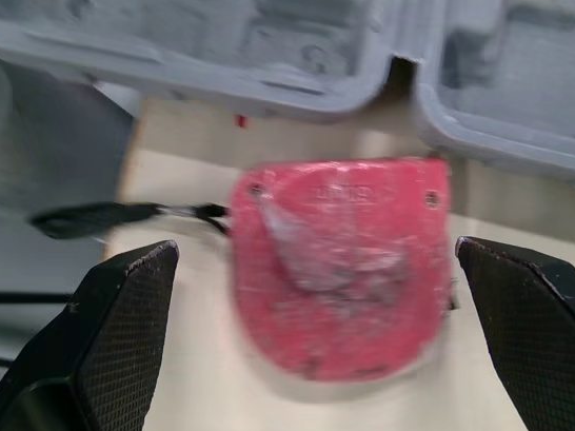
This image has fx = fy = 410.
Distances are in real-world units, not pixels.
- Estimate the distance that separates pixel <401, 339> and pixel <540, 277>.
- The distance is about 0.037 m.
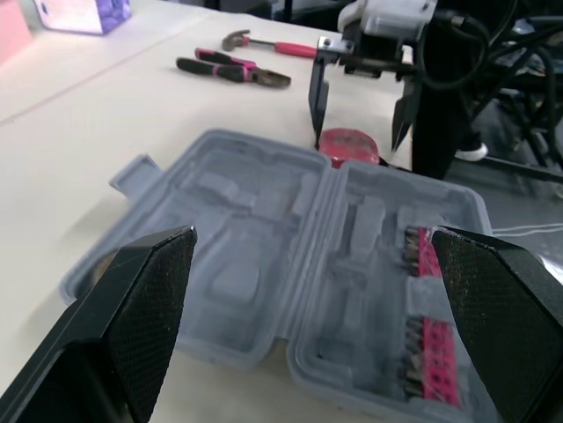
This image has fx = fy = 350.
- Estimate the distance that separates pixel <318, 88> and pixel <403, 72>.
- The distance is about 0.078 m.
